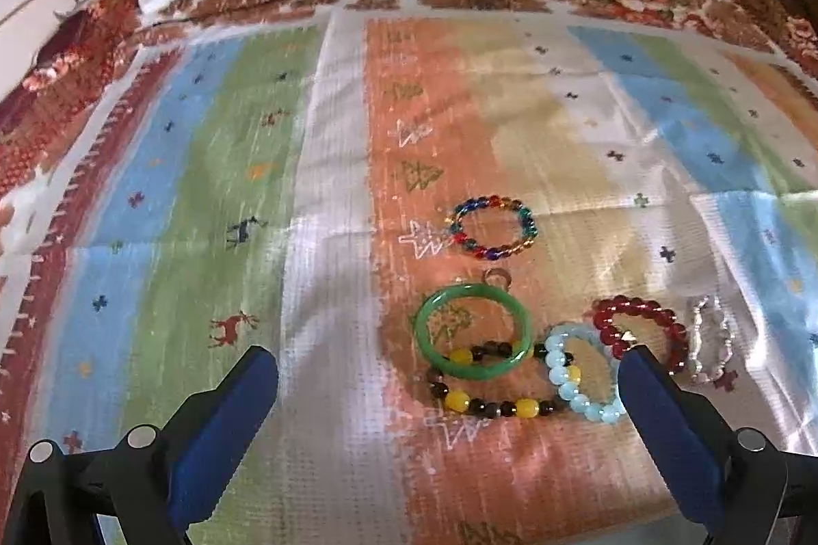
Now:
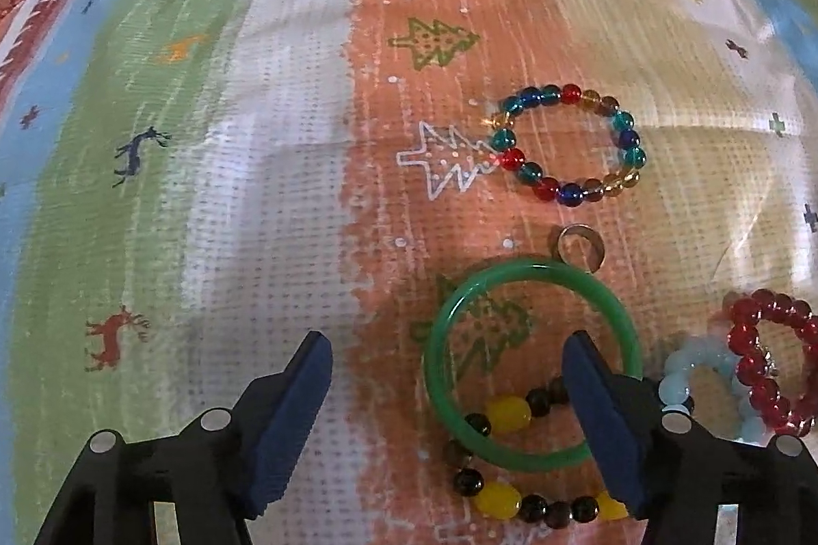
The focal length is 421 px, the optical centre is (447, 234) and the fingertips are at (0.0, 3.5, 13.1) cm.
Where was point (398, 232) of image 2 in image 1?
[401, 274]
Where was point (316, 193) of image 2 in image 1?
[356, 256]
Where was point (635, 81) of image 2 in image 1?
[535, 188]
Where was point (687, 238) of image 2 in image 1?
[565, 271]
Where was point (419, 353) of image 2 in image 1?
[412, 329]
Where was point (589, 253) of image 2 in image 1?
[504, 282]
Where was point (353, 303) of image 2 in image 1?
[379, 306]
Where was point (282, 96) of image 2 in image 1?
[331, 205]
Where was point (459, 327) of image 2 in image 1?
[433, 319]
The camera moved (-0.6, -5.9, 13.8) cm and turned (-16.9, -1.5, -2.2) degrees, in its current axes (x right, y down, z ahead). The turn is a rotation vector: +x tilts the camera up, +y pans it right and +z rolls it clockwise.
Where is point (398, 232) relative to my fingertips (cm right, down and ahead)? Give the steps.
In image 1: (401, 274)
Lens distortion: small
With the camera's turn undone = (401, 274) rotated by (16.9, 1.5, 2.2) degrees = (412, 147)
Parallax in y = 147 - 232 = -85 px
Pixels from centre = 147 - 234 = -87 px
Depth = (focal length × move down - pixels from centre × move ahead) / parallax = (421 × (-5.9) - (-87) × 13.8) / (-85) = (-2483.9 - (-1200.6)) / (-85) = -1283.3 / (-85) = 15.1 cm
Right of the camera = (x - centre x) × depth / focal length = (398 - 447) × 15.1 / 421 = -1.8 cm
Down from the camera = (y - centre y) × depth / focal length = (232 - 234) × 15.1 / 421 = -0.1 cm
Offset = (right, down, depth) - fingertips = (-1.8, -0.1, 15.1) - (0.0, 3.5, 13.1) = (-1.8, -3.6, 2.0) cm
Between the fingers? no
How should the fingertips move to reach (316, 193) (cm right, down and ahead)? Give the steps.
In image 1: (356, 256)
Lens distortion: small
With the camera's turn undone = (356, 256) rotated by (16.9, 1.5, 2.2) degrees = (367, 127)
Parallax in y = 127 - 193 = -66 px
Pixels from centre = 127 - 234 = -107 px
Depth = (focal length × move down - pixels from centre × move ahead) / parallax = (421 × (-5.9) - (-107) × 13.8) / (-66) = (-2483.9 - (-1476.6)) / (-66) = -1007.3 / (-66) = 15.3 cm
Right of the camera ≈ -4.9 cm
Down from the camera ≈ -1.5 cm
Offset = (right, down, depth) - fingertips = (-4.9, -1.5, 15.3) - (0.0, 3.5, 13.1) = (-4.9, -5.0, 2.2) cm
Between the fingers? no
